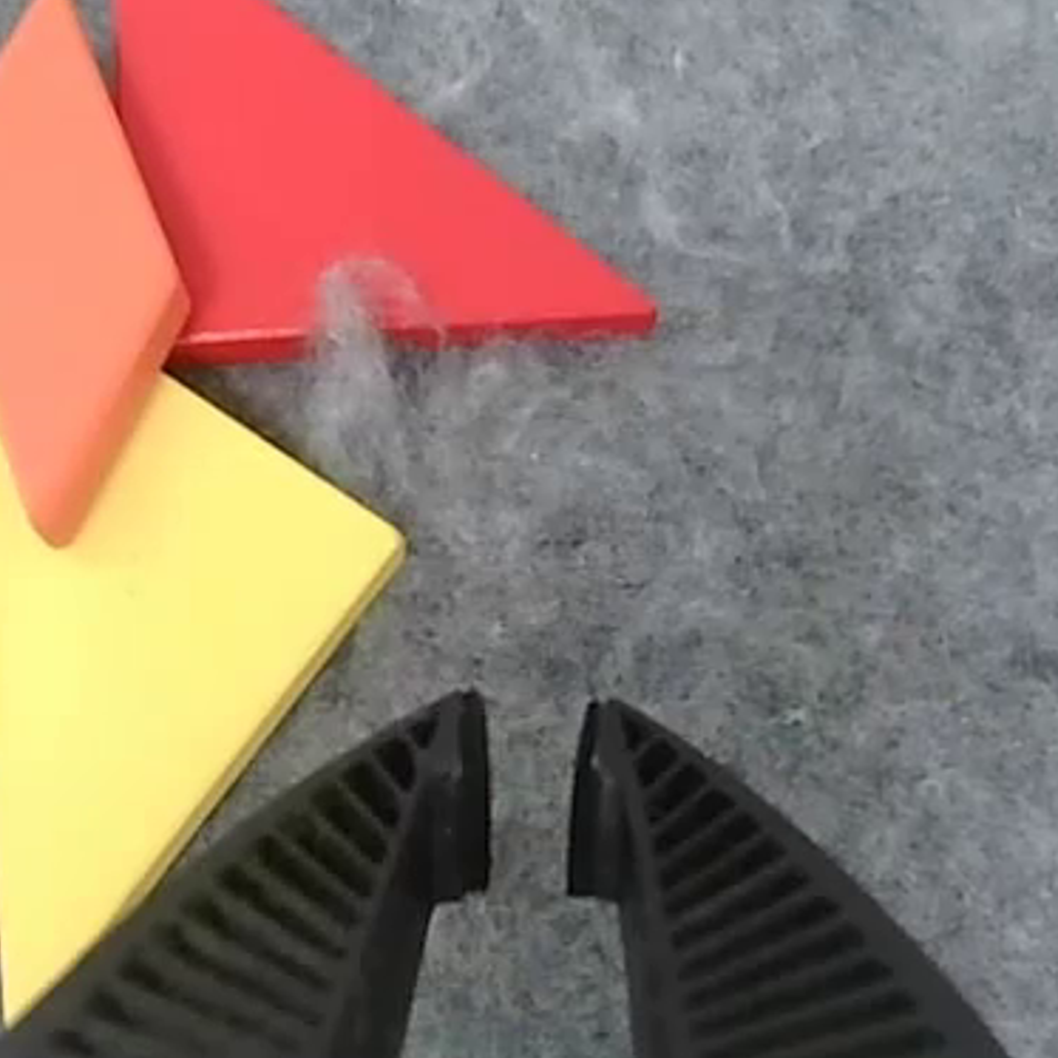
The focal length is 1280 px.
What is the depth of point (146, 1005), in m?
0.087
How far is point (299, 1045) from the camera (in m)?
0.085
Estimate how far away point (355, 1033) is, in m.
0.092
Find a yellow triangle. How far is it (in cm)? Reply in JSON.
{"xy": [151, 645], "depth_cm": 14.6}
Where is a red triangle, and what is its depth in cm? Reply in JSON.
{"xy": [285, 171], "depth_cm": 16.8}
